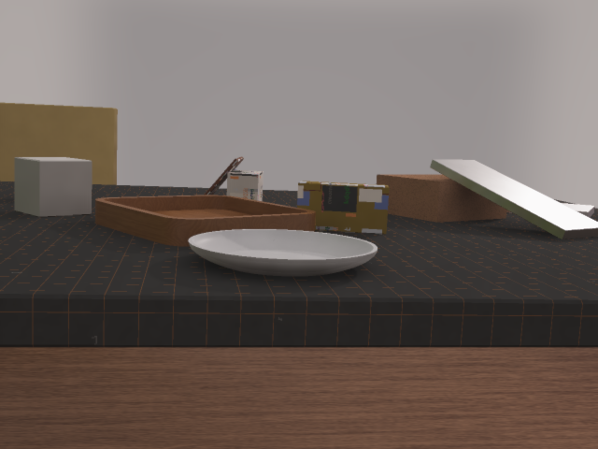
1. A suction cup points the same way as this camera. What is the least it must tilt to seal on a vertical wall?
7°.
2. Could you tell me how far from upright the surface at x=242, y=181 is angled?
0°.
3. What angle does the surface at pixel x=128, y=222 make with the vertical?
0°.
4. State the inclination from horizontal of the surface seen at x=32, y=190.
90°.
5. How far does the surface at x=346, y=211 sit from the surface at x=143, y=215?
19.6 cm.
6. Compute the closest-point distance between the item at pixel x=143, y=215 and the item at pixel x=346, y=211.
0.3 cm.
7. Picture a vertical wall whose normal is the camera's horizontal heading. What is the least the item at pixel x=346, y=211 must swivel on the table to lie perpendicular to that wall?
86°.
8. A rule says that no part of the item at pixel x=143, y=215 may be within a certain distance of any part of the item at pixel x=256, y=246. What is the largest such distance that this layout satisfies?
2.1 cm.
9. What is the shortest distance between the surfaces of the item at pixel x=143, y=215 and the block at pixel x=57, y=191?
4.0 cm.
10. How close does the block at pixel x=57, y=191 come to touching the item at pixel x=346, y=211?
21.0 cm.
